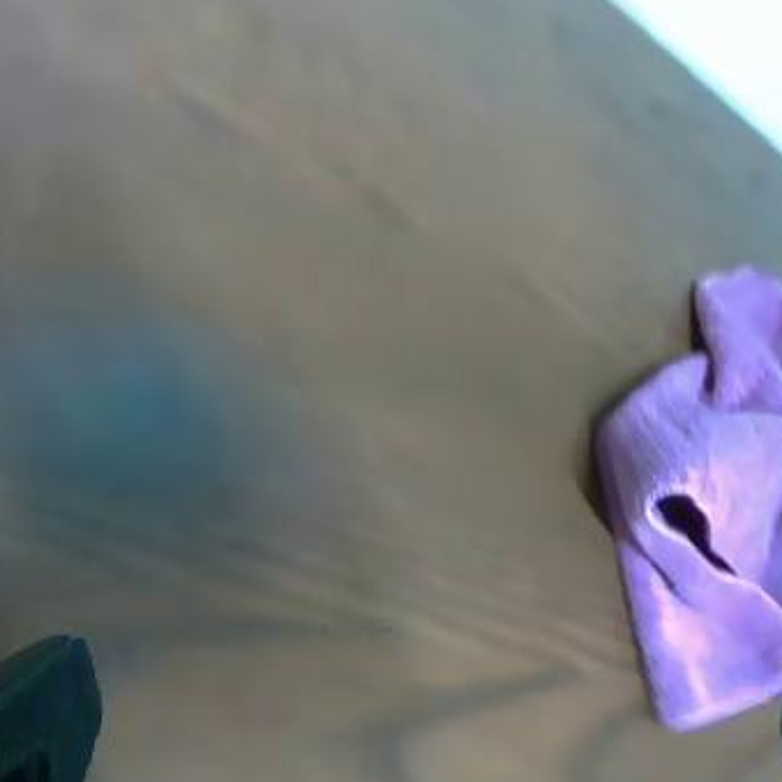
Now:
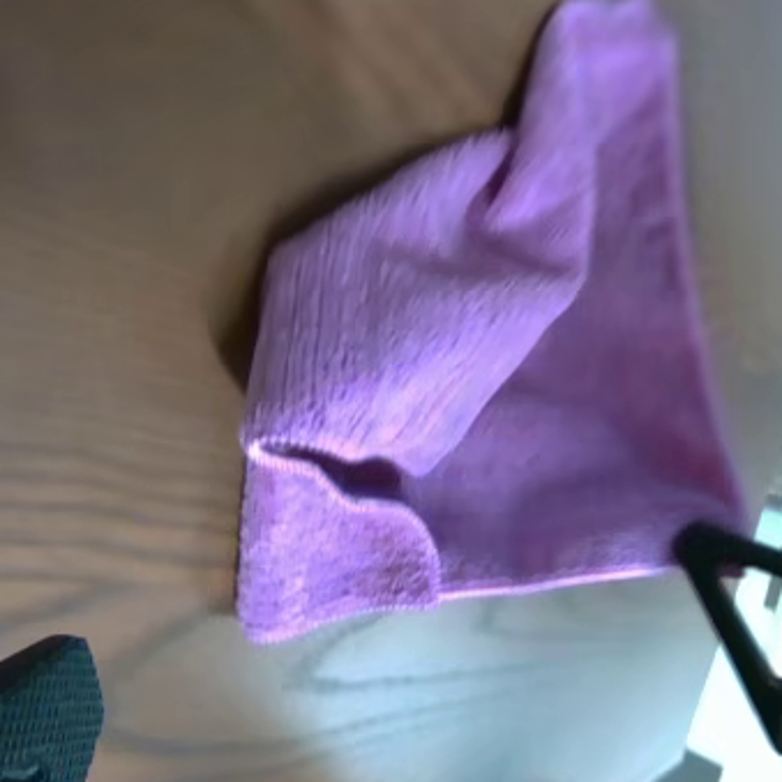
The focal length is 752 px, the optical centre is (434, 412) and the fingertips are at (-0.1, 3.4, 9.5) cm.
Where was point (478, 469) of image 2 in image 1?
out of view
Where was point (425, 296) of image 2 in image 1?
[710, 418]
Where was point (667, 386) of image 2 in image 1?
out of view
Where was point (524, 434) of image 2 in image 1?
out of view
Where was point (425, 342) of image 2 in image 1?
[722, 445]
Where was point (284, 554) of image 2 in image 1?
[676, 651]
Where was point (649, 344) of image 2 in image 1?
out of view
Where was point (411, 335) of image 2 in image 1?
[715, 437]
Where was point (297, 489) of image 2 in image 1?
[669, 588]
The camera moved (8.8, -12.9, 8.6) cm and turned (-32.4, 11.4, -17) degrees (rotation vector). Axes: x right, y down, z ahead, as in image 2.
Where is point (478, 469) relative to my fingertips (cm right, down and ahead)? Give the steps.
Same point in image 1: out of view, so can't triangulate
Depth by eye ≈ 32.2 cm
Right of the camera = (x − centre x) × depth ÷ focal length = (478 − 434) × 32.2 ÷ 752 = 1.9 cm
Down from the camera = (y − centre y) × depth ÷ focal length = (469 − 412) × 32.2 ÷ 752 = 2.4 cm
From the fingertips = (right, down, depth) − fingertips = (1.9, 2.4, 32.2) − (-0.1, 3.4, 9.5) = (2.0, -1.0, 22.7) cm
Between the fingers? no
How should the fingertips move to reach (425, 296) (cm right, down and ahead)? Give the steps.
Same point in image 1: (710, 418)
Lens distortion: small
Corrected for the turn = (710, 418) rotated by (32.4, -11.4, 17) degrees = (627, 35)
Shift in y = 35 − 296 = -261 px
Pixels from centre = 35 − 412 = -377 px
Depth = (focal length × move down − pixels from centre × move ahead) ÷ shift = (752 × (-12.9) − (-377) × 8.6) ÷ (-261) = (-9700.8 − (-3242.2)) ÷ (-261) = -6458.6 ÷ (-261) = 24.7 cm
Right of the camera = (x − centre x) × depth ÷ focal length = (425 − 434) × 24.7 ÷ 752 = -0.3 cm
Down from the camera = (y − centre y) × depth ÷ focal length = (296 − 412) × 24.7 ÷ 752 = -3.8 cm
From the fingertips = (right, down, depth) − fingertips = (-0.3, -3.8, 24.7) − (-0.1, 3.4, 9.5) = (-0.2, -7.2, 15.2) cm
Between the fingers? no
